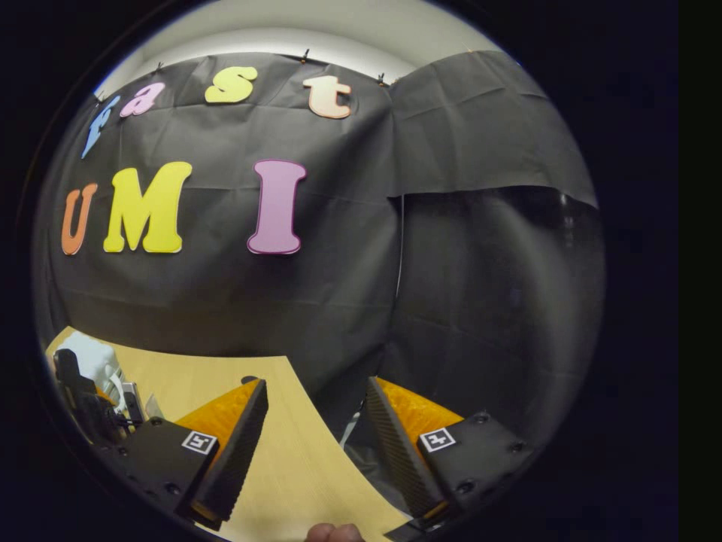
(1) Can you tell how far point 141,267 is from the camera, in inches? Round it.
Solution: 21in.
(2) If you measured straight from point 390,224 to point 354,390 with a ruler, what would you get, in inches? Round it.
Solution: 30in.
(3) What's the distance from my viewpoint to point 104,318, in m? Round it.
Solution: 0.44m.
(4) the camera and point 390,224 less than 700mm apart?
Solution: No.
